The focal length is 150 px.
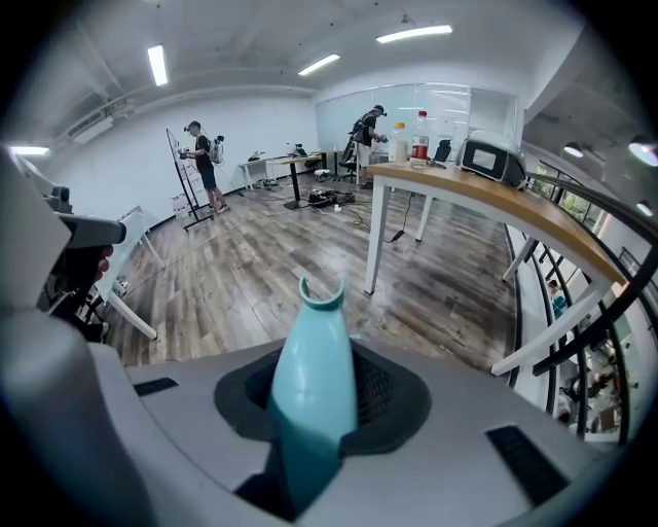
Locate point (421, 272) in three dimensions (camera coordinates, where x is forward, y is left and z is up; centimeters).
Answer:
(112.7, -72.6, -8.7)

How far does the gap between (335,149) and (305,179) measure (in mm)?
1380

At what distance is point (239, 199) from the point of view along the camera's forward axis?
3275mm

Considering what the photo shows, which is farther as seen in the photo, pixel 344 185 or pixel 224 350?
pixel 344 185

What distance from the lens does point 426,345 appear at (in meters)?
0.71

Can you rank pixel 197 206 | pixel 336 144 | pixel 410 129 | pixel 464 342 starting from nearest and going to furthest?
pixel 464 342
pixel 410 129
pixel 197 206
pixel 336 144

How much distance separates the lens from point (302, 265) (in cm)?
129.2

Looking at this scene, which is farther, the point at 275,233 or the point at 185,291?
the point at 275,233

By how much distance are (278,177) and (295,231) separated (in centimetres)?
376.1

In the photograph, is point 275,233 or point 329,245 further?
point 275,233

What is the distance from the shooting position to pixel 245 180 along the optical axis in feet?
12.63

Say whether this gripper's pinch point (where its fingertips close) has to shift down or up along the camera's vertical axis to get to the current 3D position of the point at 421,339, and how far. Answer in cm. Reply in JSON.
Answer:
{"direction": "down", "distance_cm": 38.0}

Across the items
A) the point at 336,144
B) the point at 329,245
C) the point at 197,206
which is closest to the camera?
the point at 329,245

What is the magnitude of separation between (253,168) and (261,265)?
4016mm

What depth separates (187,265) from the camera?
141.0 centimetres

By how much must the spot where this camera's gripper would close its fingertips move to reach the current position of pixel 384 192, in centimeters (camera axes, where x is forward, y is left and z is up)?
(48.0, -23.0, 33.2)

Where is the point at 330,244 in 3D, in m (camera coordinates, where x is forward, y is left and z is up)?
(1.498, -0.012, 0.162)

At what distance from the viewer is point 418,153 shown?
0.49m

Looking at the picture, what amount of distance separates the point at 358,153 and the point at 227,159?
3.37 m

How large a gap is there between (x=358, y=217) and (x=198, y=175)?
13.320ft

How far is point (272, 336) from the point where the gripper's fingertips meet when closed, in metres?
0.87

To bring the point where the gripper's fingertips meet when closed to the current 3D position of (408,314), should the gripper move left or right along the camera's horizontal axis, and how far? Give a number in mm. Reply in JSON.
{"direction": "right", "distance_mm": 494}

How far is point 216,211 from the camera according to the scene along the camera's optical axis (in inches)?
105.08

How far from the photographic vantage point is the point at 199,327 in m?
0.84

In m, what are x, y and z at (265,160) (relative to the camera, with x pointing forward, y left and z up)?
(3.607, 1.715, 2.733)

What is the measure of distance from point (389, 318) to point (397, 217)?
1.48 m

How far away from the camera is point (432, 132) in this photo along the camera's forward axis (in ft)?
7.59
